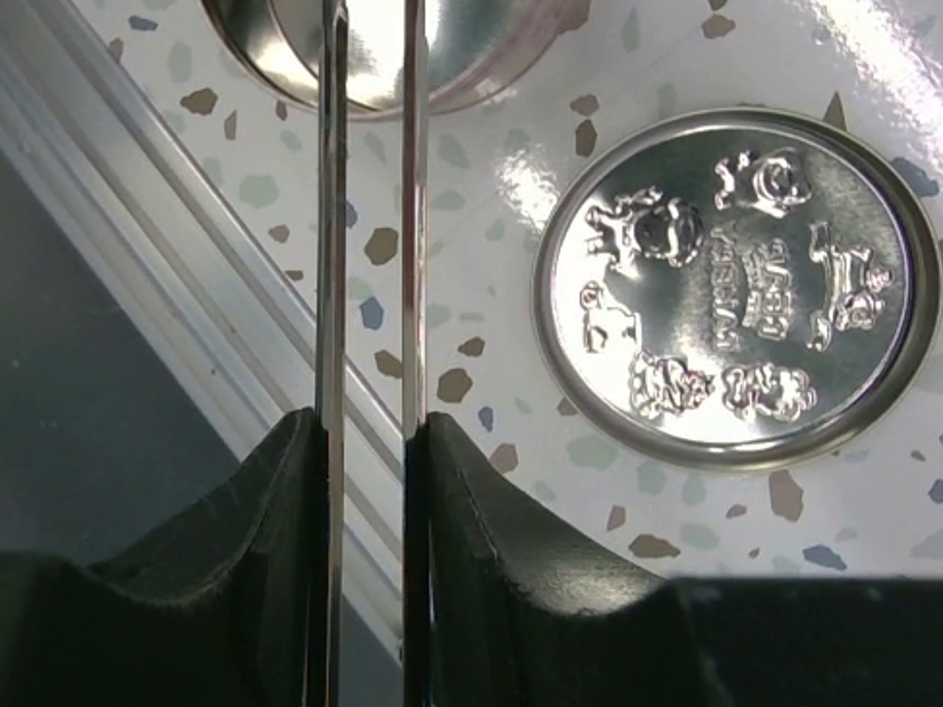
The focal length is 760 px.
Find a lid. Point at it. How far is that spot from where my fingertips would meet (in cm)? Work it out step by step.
Where the fingertips would meet: at (371, 426), depth ≈ 14.9 cm
Lid: at (739, 279), depth ≈ 28.4 cm
Ahead = object depth - fingertip depth = 28.4 - 14.9 = 13.5 cm
Right of the fingertips ≈ 13.7 cm
Down from the fingertips ≈ -3.9 cm
Straight-line distance = sqrt(ahead^2 + right^2 + down^2) = sqrt(13.5^2 + 13.7^2 + (-3.9)^2) = 19.6 cm
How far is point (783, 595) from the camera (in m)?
0.03
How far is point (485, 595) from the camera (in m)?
0.07
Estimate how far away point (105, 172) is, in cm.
38.5
